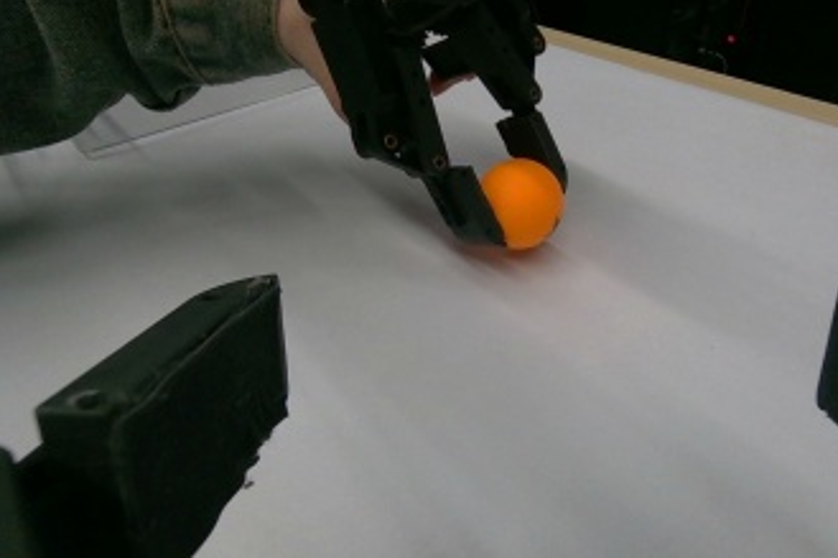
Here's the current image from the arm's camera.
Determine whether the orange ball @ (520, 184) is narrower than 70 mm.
Yes

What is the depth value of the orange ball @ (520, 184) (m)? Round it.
It's about 0.24 m away.

